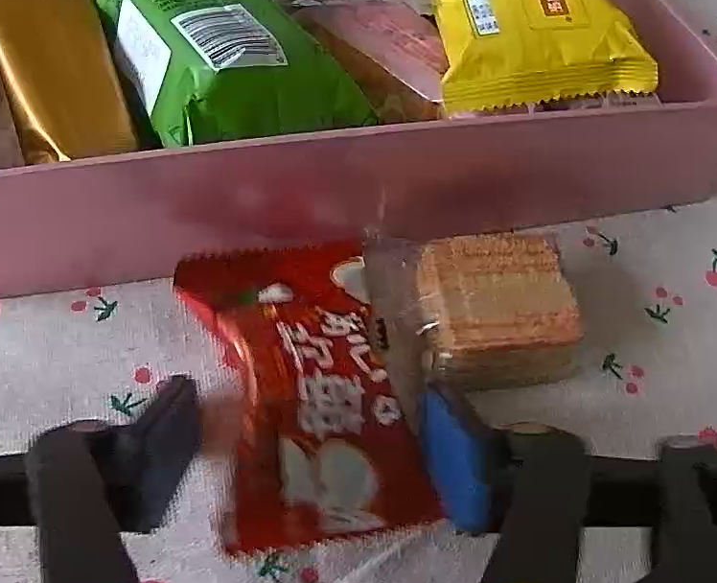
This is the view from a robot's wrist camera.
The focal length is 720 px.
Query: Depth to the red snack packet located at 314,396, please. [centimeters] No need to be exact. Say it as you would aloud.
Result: Fourteen centimetres.
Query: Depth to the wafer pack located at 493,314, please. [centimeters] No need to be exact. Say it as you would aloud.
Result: Seventeen centimetres.
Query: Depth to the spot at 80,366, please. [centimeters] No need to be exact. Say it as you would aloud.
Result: Seventeen centimetres.
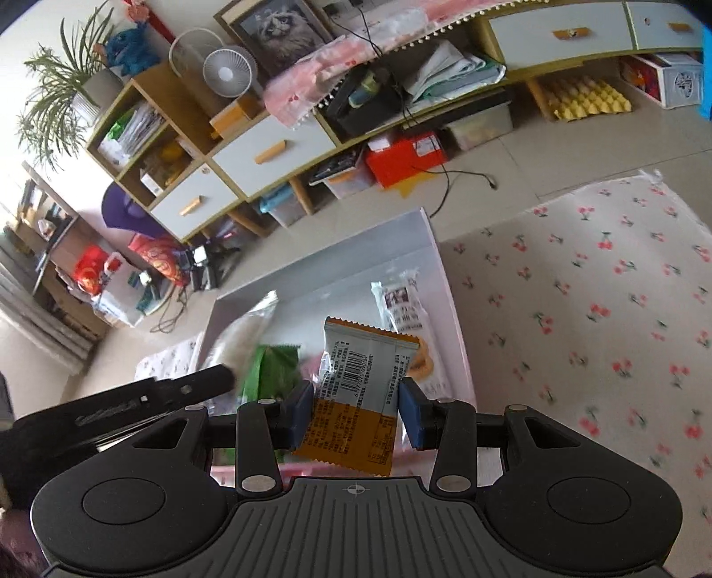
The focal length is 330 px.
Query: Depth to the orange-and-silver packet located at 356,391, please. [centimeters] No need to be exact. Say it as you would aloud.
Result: Thirteen centimetres.
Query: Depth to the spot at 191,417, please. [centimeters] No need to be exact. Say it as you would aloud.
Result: Eight centimetres.
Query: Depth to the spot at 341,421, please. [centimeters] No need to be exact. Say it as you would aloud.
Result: Twelve centimetres.
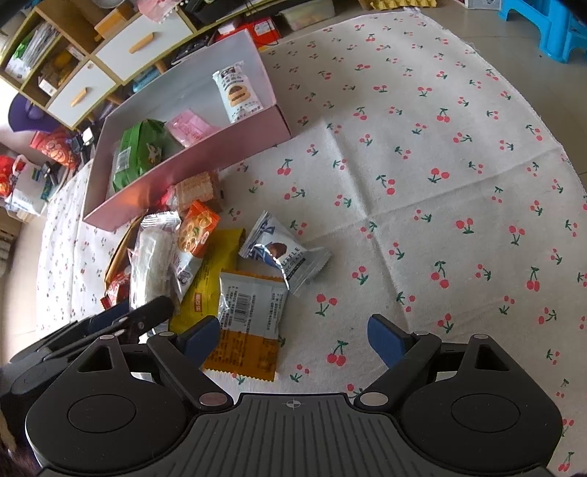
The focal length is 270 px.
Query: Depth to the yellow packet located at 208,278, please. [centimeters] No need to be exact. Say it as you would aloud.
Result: Twenty centimetres.
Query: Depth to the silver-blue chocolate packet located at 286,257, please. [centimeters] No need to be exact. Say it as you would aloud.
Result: Nineteen centimetres.
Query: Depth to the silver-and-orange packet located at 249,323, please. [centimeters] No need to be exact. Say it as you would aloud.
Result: Eighteen centimetres.
